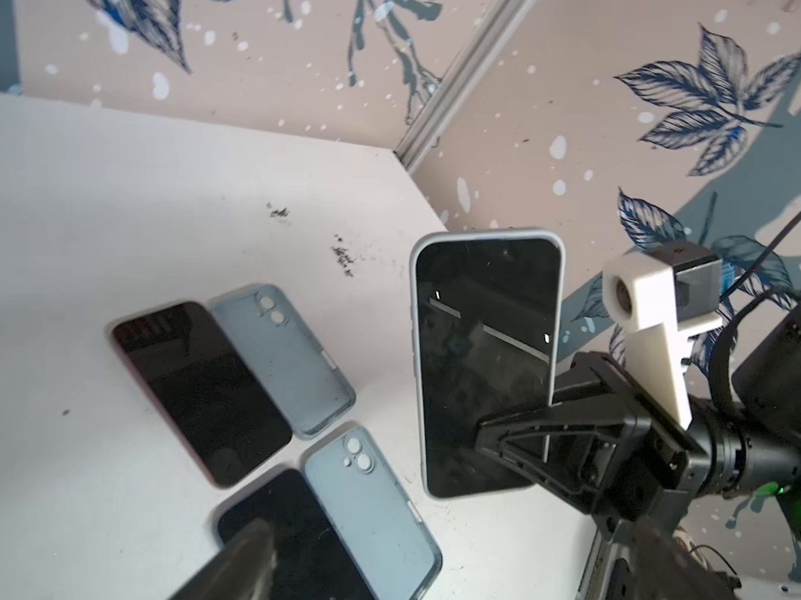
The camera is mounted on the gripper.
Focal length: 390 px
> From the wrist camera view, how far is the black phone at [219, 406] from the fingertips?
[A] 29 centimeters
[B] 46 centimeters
[A] 29 centimeters
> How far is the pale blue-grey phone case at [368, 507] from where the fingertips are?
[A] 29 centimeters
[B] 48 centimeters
[A] 29 centimeters
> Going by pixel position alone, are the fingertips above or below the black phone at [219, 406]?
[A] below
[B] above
[A] below
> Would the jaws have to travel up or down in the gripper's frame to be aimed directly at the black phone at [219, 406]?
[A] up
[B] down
[B] down
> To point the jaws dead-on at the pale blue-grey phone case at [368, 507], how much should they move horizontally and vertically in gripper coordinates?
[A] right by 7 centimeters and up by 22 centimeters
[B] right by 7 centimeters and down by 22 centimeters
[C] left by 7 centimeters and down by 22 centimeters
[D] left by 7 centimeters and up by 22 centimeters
[C] left by 7 centimeters and down by 22 centimeters
